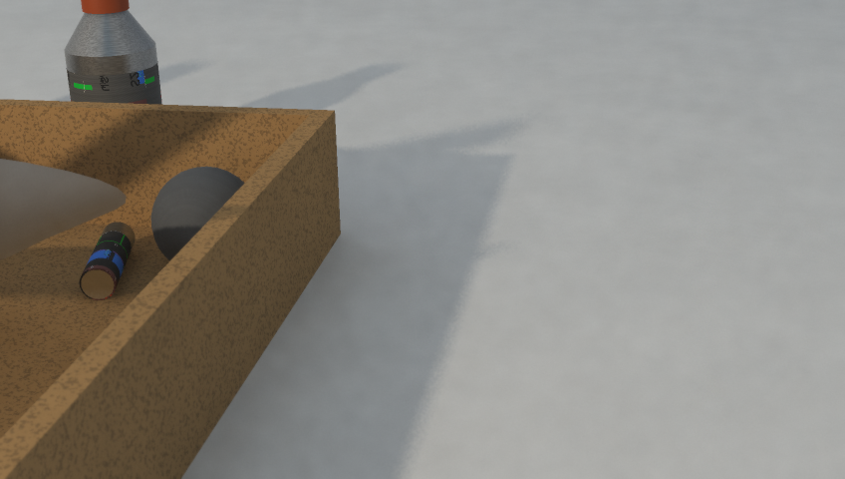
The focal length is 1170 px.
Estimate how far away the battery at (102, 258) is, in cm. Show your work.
Real size ≈ 1.7 cm
Opposite edges: (92, 253), (123, 268)
Size in pixels = √((123 − 92)² + (268 − 253)²) = 34 px
Distance = focal length × real size / size in pixels = 1170 × 1.7 / 34 = 58.5 cm
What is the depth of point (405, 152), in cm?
82.9
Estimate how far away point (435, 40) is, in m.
1.161
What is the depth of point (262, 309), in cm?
54.5
